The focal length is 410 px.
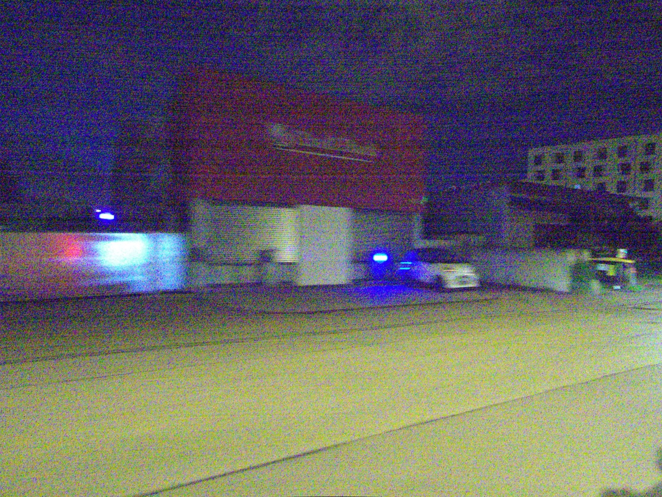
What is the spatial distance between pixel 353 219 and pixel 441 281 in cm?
450

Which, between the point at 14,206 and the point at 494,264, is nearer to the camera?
the point at 494,264

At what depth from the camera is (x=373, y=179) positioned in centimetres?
1715

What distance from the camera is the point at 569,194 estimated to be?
27310 millimetres

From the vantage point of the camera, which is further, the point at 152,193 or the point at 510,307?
the point at 152,193

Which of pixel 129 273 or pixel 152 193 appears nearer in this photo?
pixel 129 273

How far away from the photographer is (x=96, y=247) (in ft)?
40.8

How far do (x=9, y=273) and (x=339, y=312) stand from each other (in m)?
9.37

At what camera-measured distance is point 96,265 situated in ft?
40.9

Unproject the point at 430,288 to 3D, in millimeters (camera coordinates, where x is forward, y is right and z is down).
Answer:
(14625, 3603, 1396)

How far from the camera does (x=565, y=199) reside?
1046 inches

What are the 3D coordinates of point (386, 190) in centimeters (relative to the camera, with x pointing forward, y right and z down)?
(1748, 239, -240)

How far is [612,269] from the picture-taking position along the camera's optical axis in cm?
1682

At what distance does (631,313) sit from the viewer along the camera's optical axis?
1040 centimetres

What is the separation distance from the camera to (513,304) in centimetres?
1142

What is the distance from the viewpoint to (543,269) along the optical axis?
16599mm

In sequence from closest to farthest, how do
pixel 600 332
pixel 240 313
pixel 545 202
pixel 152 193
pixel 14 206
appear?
pixel 600 332 → pixel 240 313 → pixel 152 193 → pixel 545 202 → pixel 14 206

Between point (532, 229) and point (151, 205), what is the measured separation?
1062 inches

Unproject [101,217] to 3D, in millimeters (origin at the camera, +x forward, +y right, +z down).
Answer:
(63940, -35626, -4582)

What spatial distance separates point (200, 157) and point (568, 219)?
33.4 meters

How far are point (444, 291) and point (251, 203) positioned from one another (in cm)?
741

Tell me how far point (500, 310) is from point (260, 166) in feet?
30.3

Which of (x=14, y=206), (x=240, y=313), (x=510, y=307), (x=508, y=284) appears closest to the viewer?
(x=240, y=313)
